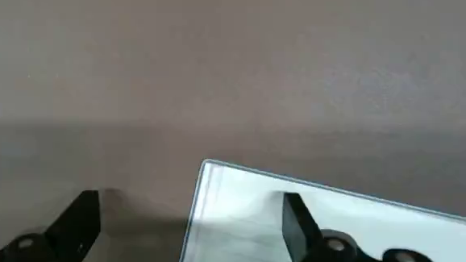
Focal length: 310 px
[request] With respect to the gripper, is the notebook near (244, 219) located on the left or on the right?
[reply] Right.
